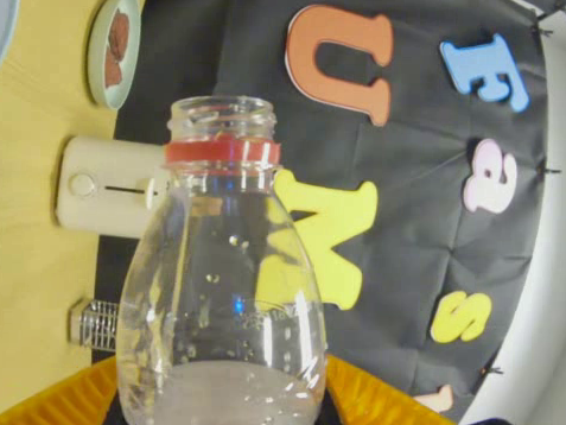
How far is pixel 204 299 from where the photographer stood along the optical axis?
0.089 meters

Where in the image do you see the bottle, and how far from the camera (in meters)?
(221,330), 0.088 meters

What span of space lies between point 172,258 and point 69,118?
17.00 inches

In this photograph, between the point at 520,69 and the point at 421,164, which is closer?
the point at 421,164

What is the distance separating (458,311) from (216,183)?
49.36 inches

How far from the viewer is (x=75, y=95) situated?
1.392ft

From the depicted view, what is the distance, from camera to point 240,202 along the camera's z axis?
0.316ft

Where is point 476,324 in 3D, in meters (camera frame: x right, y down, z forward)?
(0.684, 0.440, 1.181)

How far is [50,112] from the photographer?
1.171ft

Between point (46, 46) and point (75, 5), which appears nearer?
point (46, 46)

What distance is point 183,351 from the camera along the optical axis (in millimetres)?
87

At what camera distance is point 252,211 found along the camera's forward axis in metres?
0.097

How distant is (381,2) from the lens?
89.7 cm

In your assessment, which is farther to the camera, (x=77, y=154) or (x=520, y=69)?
(x=520, y=69)

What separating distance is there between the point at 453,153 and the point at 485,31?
529 mm

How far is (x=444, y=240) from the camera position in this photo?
1062mm

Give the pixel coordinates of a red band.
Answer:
[223, 151]

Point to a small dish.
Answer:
(113, 50)

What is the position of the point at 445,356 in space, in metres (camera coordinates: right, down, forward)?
(0.566, 0.551, 1.152)

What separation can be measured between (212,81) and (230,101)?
75.3cm

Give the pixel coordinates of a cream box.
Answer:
(108, 184)
